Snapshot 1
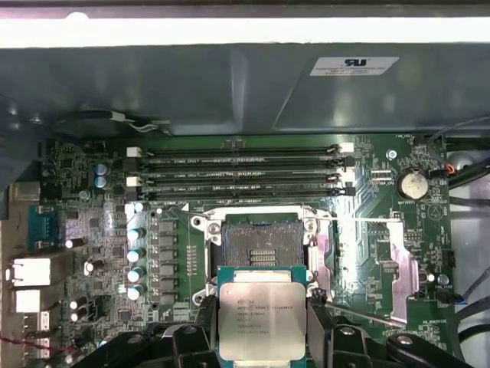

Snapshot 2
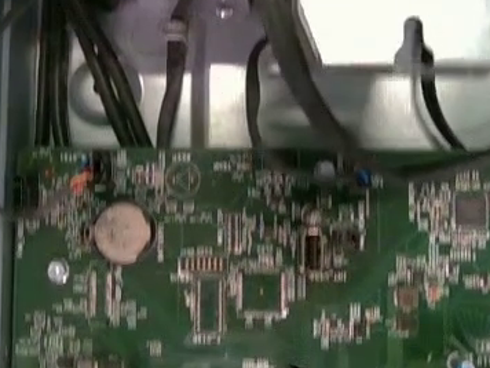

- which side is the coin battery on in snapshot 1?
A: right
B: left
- A: right
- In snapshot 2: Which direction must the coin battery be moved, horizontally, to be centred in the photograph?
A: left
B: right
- B: right
